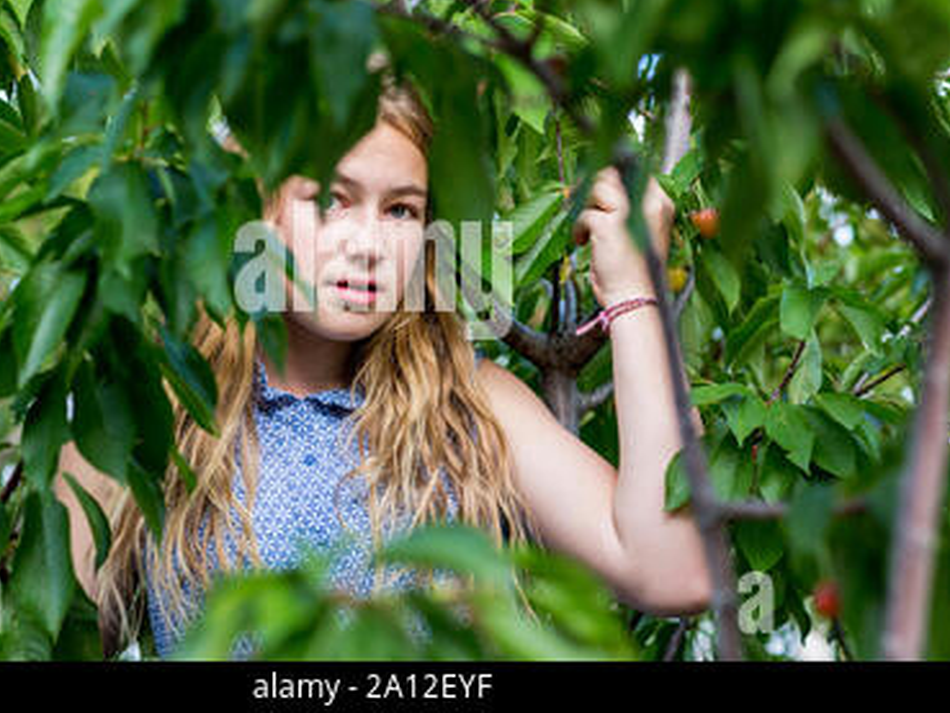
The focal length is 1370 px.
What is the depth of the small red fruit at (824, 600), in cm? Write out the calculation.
Opposite edges: (827, 580), (827, 619)
Actual size ≈ 2.6 cm
Size in the image = 619 − 580 = 39 px
Distance from the camera = focal length × actual size / size in the image = 1370 × 2.6 / 39 = 91.3 cm
